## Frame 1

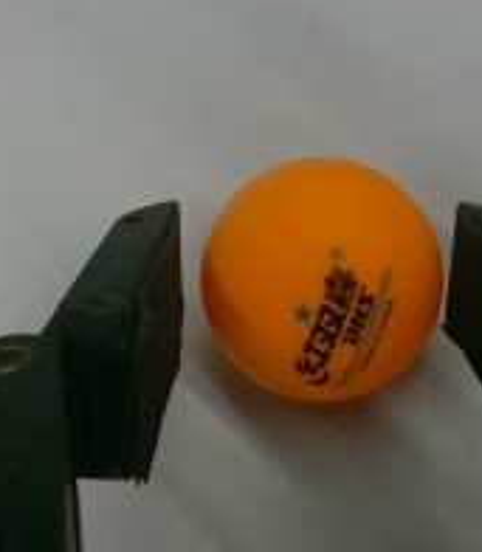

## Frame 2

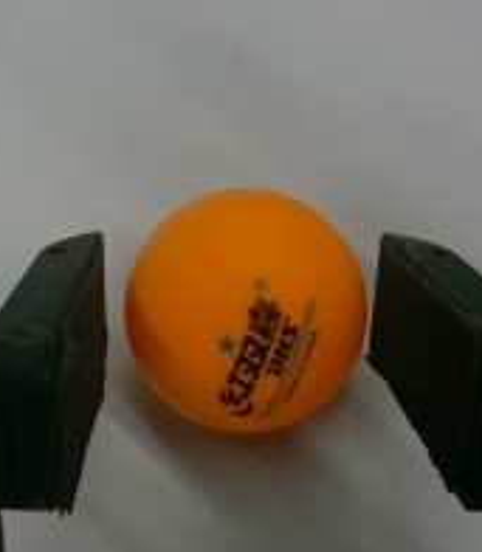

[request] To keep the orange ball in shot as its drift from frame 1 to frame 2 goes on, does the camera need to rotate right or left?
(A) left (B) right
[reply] A
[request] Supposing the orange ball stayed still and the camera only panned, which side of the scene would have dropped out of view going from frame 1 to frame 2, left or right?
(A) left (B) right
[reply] A
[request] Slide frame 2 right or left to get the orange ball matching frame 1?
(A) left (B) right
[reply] B
